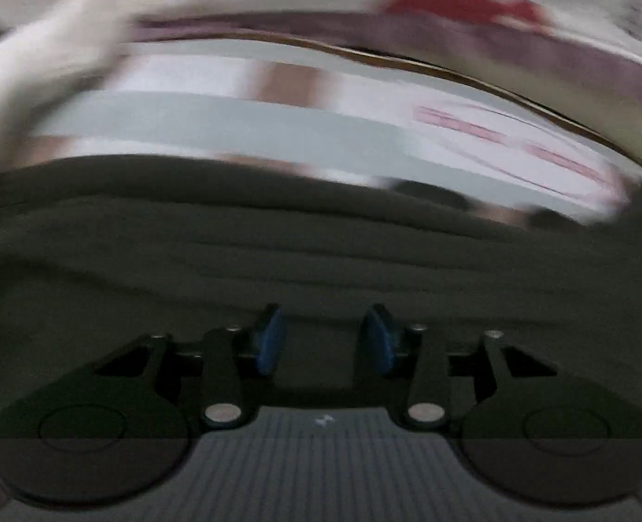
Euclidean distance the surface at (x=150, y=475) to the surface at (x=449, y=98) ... 0.363 meters
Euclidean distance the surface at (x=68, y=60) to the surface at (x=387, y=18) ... 0.302 meters
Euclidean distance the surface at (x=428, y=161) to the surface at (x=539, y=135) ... 0.180 meters
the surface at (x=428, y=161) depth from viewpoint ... 0.259 meters
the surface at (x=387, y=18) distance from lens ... 0.264 meters
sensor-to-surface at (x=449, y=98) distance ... 0.303 meters
